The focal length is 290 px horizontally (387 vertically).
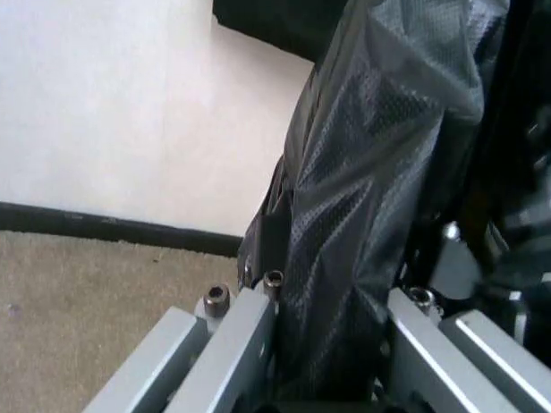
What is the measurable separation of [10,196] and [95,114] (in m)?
0.232

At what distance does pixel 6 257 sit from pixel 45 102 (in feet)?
0.840

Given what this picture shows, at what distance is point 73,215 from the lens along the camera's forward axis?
22.21 inches

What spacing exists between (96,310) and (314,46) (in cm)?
51.2

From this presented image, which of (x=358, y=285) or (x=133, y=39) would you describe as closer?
(x=358, y=285)

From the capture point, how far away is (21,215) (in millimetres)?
542

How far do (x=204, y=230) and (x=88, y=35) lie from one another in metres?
0.346

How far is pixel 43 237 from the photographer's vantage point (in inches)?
22.25

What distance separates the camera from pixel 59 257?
1.820 feet

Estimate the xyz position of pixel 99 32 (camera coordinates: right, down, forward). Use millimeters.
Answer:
(-242, -180, 392)

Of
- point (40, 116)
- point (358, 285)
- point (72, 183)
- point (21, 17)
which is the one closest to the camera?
point (358, 285)

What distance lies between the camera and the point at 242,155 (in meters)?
0.542

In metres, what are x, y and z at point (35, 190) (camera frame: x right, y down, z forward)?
(-0.446, -0.022, 0.525)

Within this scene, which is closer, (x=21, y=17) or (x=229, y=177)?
(x=21, y=17)

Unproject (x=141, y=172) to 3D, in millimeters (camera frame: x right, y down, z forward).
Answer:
(-249, -47, 534)

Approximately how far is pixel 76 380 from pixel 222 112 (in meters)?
0.408

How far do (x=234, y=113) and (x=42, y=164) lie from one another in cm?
34.5

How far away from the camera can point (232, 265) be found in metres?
0.679

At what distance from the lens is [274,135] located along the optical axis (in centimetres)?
52.5

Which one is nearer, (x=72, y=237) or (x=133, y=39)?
(x=133, y=39)

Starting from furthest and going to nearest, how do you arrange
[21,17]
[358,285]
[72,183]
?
1. [72,183]
2. [21,17]
3. [358,285]

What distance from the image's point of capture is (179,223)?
619 millimetres

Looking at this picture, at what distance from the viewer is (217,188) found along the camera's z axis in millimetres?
579
